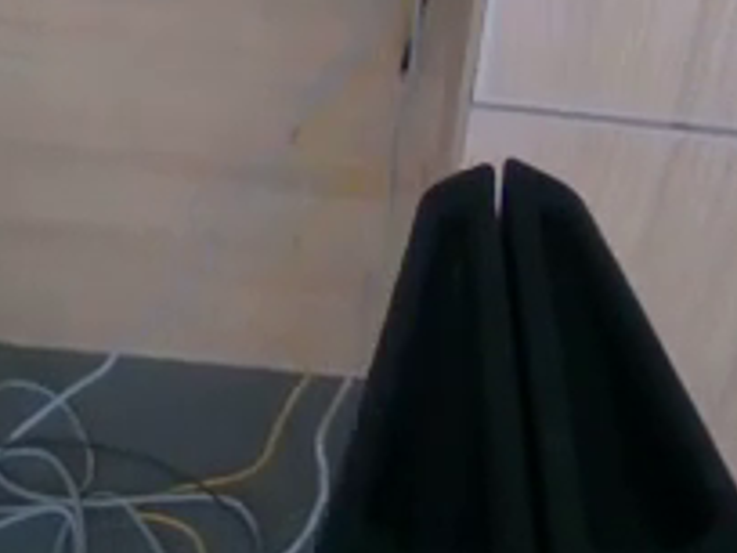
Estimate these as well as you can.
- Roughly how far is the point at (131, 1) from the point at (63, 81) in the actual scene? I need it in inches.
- 4.8 in
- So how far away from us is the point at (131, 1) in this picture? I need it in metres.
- 1.075 m
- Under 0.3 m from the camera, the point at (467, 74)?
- No
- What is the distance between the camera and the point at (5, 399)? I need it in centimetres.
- 136.7 cm
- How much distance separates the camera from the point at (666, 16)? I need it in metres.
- 0.499 m
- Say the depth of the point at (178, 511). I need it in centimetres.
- 128.2 cm
